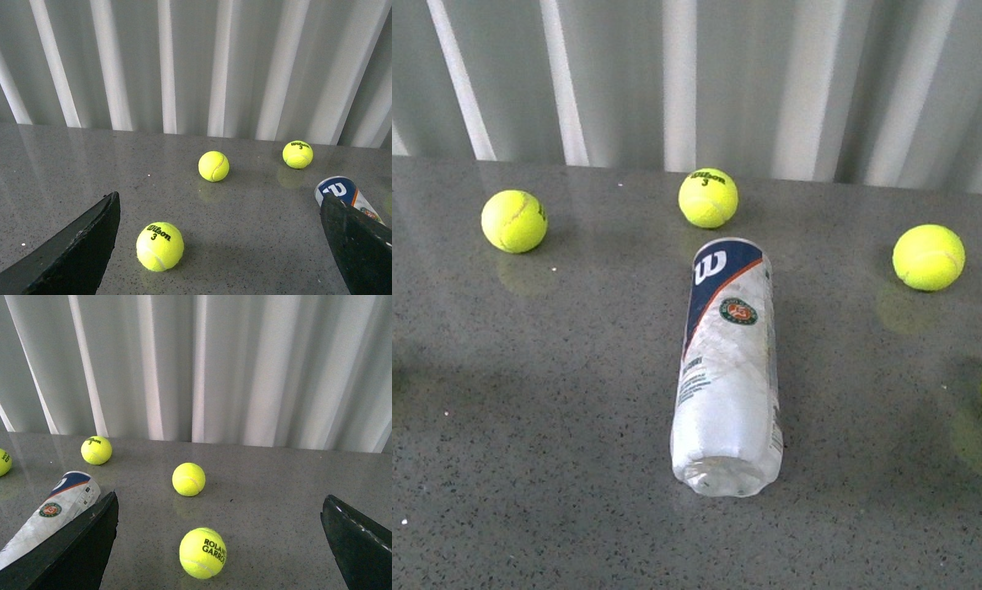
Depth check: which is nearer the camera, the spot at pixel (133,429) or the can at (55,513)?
The can at (55,513)

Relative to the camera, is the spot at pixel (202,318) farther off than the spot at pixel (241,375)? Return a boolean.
False

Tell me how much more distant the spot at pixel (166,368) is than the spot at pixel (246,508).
0.114 m

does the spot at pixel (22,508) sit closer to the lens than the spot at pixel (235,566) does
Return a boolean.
False

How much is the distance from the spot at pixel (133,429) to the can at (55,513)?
0.398 m

